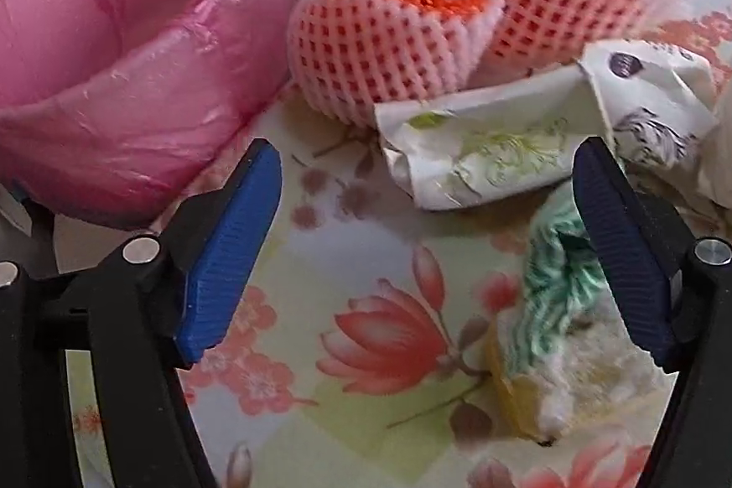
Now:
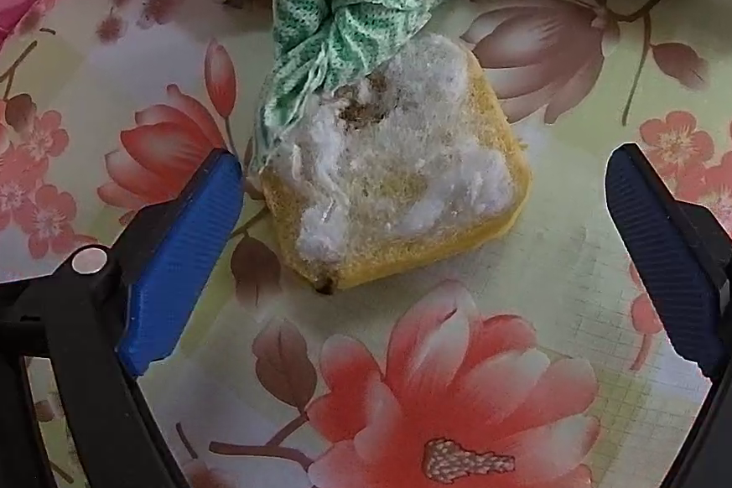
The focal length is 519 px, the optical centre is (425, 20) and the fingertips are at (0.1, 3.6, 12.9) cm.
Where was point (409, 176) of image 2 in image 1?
[610, 369]
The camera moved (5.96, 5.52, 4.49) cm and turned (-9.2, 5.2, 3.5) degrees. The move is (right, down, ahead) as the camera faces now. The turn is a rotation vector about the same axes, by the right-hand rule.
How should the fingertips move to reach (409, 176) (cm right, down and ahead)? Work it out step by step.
Match in image 1: (610, 369)
Lens distortion: too large to triangulate
Estimated depth ≈ 11.7 cm
Right of the camera = (x - centre x) * depth / focal length = (409 - 425) * 11.7 / 519 = -0.4 cm
Down from the camera = (y - centre y) * depth / focal length = (176 - 20) * 11.7 / 519 = 3.5 cm
From the fingertips = (right, down, depth) - fingertips = (-0.4, 3.5, 11.7) - (0.1, 3.6, 12.9) = (-0.5, -0.1, -1.2) cm
Would closing now pinch that exact spot? yes
